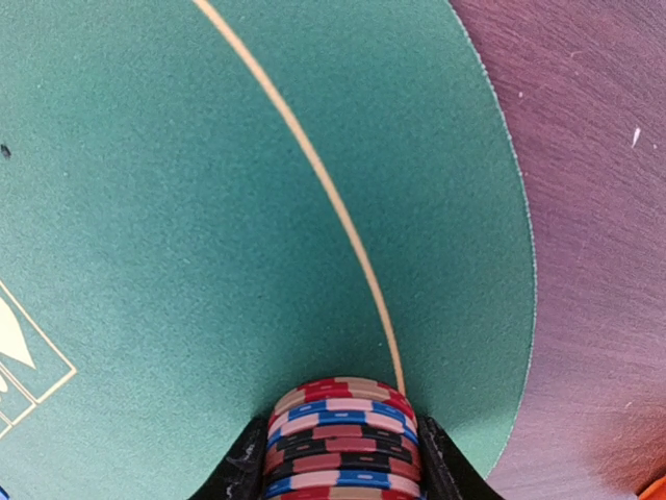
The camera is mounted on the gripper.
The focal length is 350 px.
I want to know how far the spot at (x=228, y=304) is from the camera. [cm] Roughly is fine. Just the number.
7

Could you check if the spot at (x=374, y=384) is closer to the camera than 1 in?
no

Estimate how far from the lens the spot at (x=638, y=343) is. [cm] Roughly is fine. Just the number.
9

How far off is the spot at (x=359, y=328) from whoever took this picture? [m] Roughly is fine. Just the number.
0.08

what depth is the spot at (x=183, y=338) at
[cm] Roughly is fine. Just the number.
8

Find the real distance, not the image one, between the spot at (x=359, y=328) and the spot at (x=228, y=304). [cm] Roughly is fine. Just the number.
3

